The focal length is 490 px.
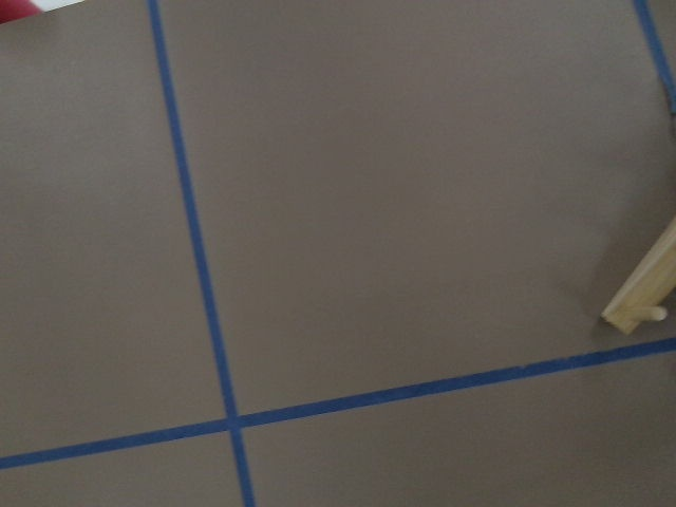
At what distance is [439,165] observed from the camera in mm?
399

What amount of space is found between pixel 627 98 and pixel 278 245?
30.2cm

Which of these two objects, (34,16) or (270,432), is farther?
(34,16)

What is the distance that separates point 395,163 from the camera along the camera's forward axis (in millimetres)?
403

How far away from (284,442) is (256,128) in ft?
0.85

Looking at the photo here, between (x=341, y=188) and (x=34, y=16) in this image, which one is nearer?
(x=341, y=188)

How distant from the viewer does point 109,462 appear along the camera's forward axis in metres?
0.41

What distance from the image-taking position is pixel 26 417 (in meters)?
0.42

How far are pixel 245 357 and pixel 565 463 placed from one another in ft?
0.85

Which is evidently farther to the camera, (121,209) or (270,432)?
(121,209)

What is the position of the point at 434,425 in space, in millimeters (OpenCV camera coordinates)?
(74, 131, 381)

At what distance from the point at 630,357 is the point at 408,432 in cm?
17.6

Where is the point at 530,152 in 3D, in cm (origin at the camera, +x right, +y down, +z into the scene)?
(15.3, -8.3, 39.1)

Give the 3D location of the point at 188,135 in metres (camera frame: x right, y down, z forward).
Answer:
(-0.130, -0.105, 0.426)

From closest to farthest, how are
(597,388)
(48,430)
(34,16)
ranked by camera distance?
1. (597,388)
2. (48,430)
3. (34,16)

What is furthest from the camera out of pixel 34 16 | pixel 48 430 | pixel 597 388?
pixel 34 16

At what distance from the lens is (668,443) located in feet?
1.18

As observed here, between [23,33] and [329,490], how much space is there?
49.1cm

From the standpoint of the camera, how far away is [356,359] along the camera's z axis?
39.2 centimetres

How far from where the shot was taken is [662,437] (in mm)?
360

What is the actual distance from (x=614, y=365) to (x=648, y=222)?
113mm

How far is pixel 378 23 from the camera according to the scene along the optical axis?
41.7 cm

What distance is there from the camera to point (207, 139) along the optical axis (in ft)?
1.39
